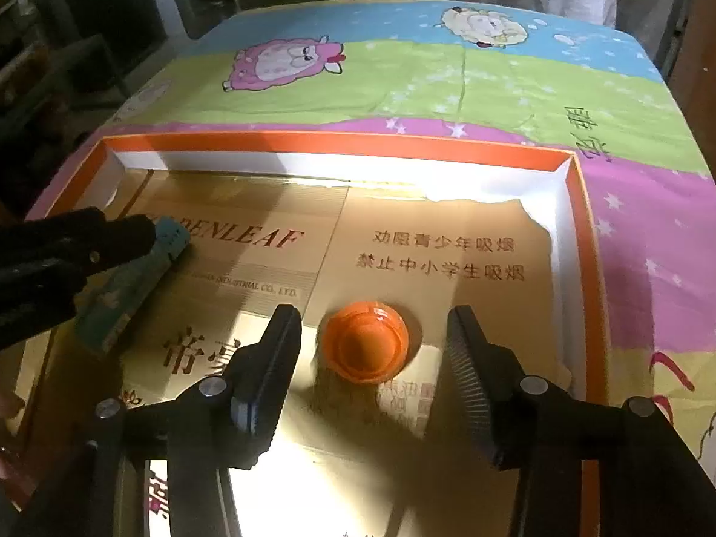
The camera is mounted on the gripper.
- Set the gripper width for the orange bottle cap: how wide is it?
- Approx. 3cm.
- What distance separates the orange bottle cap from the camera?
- Approx. 13cm.
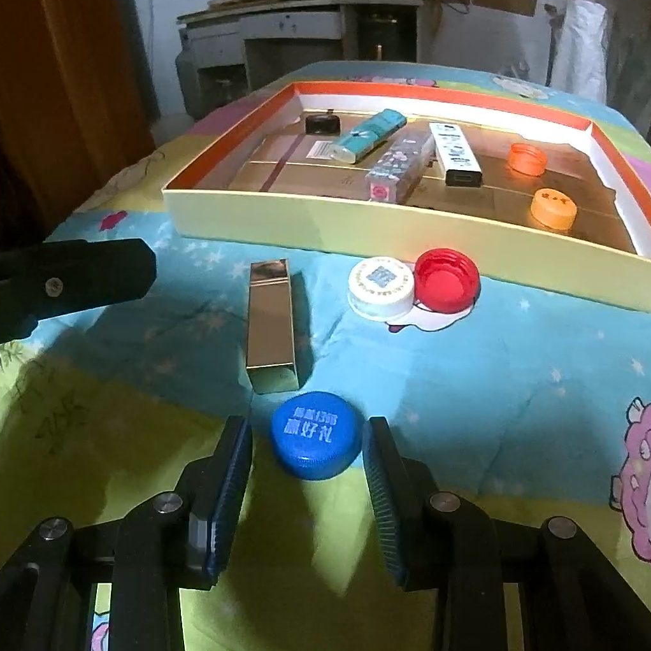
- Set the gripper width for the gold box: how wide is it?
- Approx. 2cm.
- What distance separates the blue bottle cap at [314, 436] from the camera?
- Approx. 12cm.
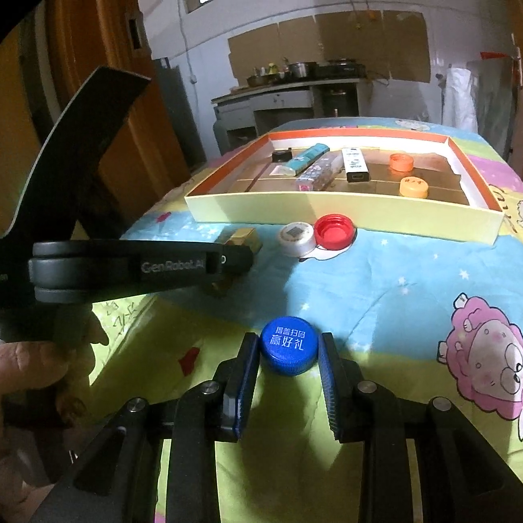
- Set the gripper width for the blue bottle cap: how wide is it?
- Approx. 3cm.
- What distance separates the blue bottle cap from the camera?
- Approx. 12cm.
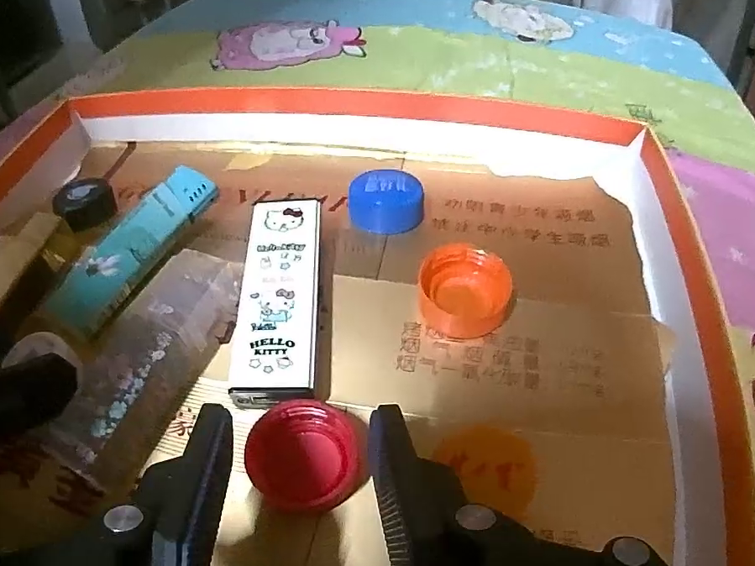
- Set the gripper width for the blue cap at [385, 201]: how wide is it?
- Approx. 3cm.
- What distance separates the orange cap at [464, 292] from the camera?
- Approx. 16cm.
